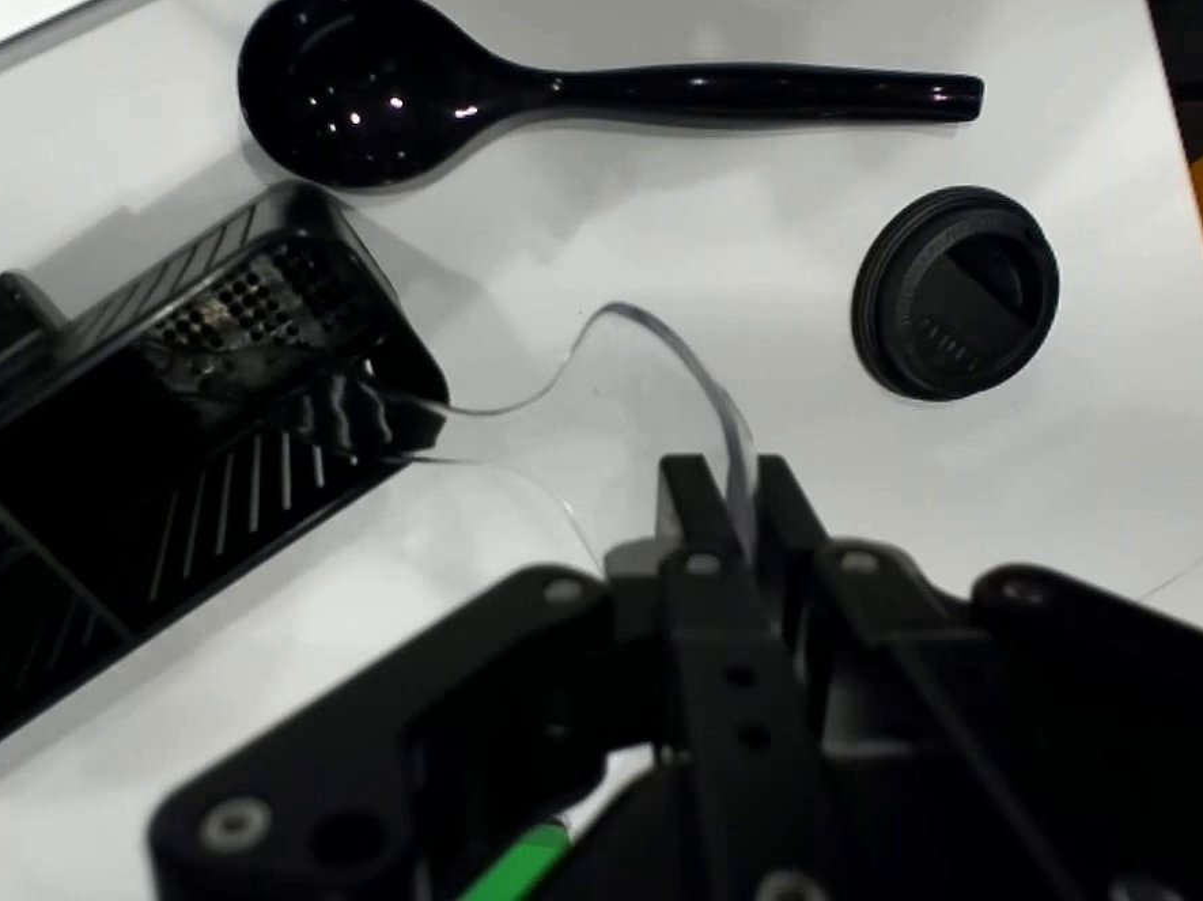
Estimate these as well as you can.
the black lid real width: 7.5 cm
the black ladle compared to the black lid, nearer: the black ladle
